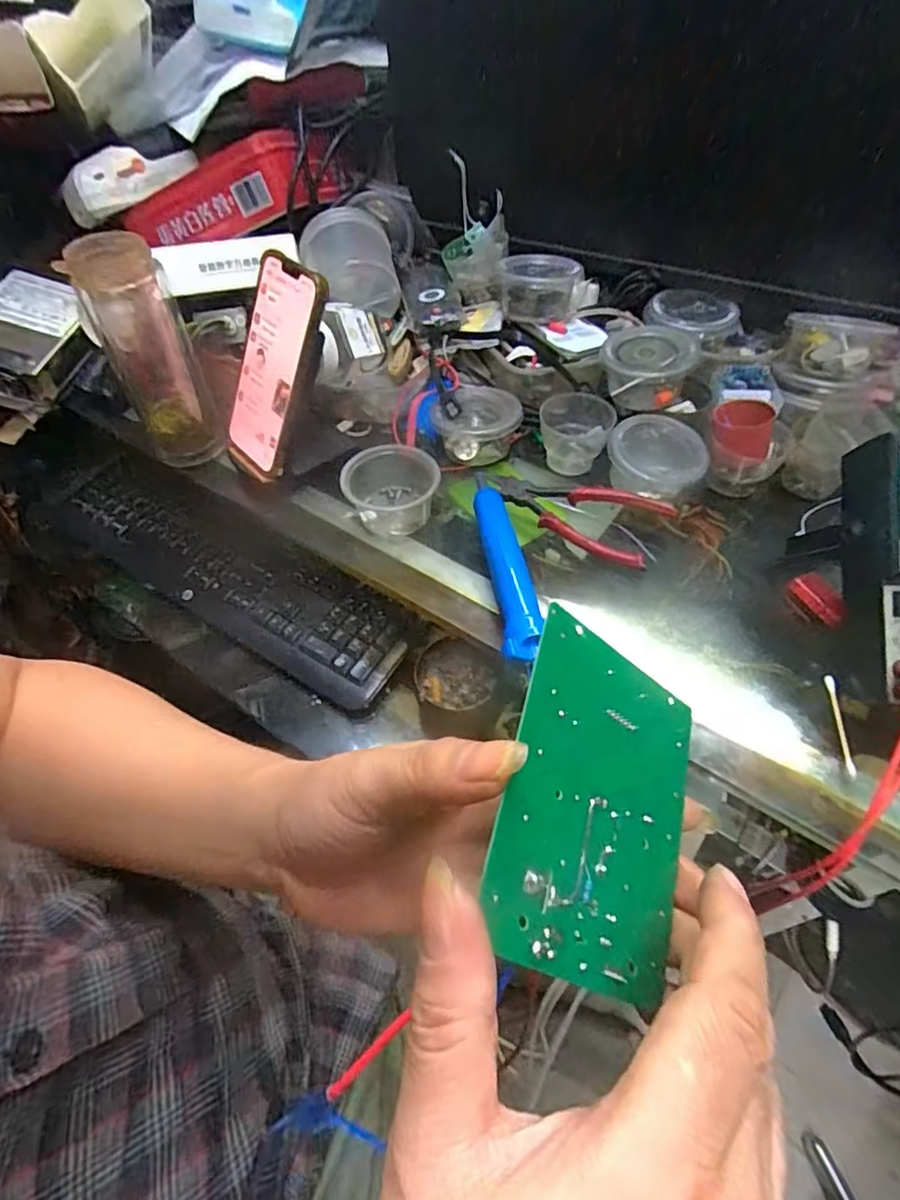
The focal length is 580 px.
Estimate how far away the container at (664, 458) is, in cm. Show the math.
Edges: (607, 457), (709, 457)
Real size across the line of sight ≈ 8.7 cm
Apparent size = 709 − 607 = 102 px
Depth = focal length × real size ÷ apparent size = 580 × 8.7 ÷ 102 = 49.5 cm
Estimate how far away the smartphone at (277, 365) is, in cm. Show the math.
Edges: (301, 265), (257, 480)
Real size across the line of sight ≈ 17.4 cm
Apparent size = √((301 − 257)² + (480 − 265)²) = 219 px
Depth = focal length × real size ÷ apparent size = 580 × 17.4 ÷ 219 = 46.1 cm
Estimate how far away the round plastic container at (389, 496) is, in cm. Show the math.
Edges: (338, 480), (440, 480)
Real size across the line of sight ≈ 8.5 cm
Apparent size = 440 − 338 = 102 px
Depth = focal length × real size ÷ apparent size = 580 × 8.5 ÷ 102 = 48.3 cm
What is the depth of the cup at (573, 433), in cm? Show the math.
Edges: (576, 390), (576, 477)
Real size across the line of sight ≈ 7.8 cm
Apparent size = 477 − 390 = 87 px
Depth = focal length × real size ÷ apparent size = 580 × 7.8 ÷ 87 = 52.0 cm
